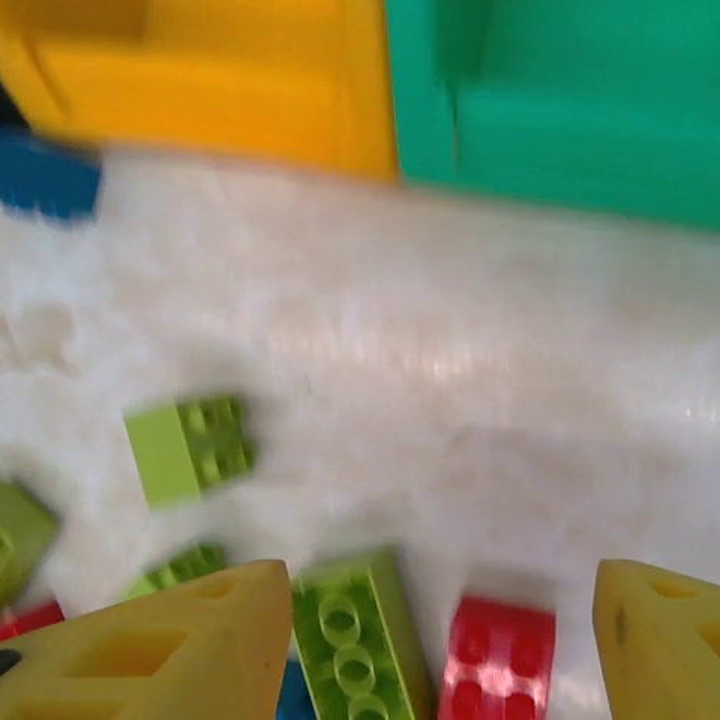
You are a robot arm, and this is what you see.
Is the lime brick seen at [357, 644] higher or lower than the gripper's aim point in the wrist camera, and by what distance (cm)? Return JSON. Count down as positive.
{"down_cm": 8.4}
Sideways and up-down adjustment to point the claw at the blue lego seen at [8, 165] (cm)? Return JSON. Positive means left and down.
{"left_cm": 13.4, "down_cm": -5.0}
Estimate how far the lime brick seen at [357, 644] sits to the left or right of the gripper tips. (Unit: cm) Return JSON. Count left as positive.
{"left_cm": 2.6}
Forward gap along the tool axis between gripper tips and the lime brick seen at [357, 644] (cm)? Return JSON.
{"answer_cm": 5.8}
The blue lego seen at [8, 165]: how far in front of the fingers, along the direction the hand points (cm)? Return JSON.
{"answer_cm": 12.1}
